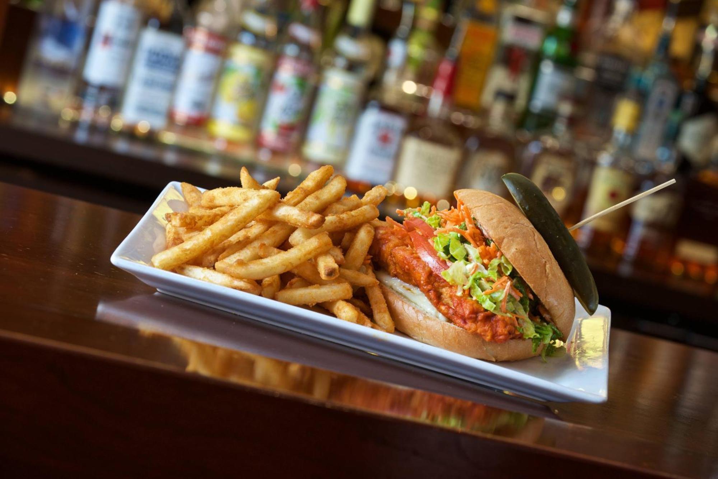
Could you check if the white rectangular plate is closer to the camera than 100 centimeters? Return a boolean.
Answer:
True
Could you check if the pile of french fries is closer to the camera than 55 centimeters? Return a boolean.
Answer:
False
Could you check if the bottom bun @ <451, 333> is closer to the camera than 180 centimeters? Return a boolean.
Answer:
True
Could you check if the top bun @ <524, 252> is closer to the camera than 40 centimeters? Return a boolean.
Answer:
False
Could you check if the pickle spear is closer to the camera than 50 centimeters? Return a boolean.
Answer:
False
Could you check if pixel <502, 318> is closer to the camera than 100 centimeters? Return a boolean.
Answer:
True
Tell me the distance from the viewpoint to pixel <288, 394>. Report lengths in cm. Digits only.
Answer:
64.8
